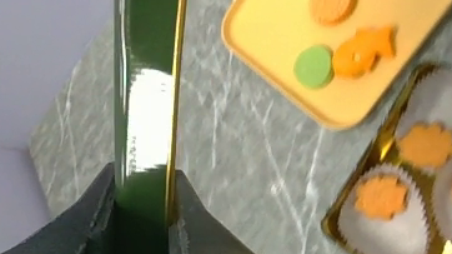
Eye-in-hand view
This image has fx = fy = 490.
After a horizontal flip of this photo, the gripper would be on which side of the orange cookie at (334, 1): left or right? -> right
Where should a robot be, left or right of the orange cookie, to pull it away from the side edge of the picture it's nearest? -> left
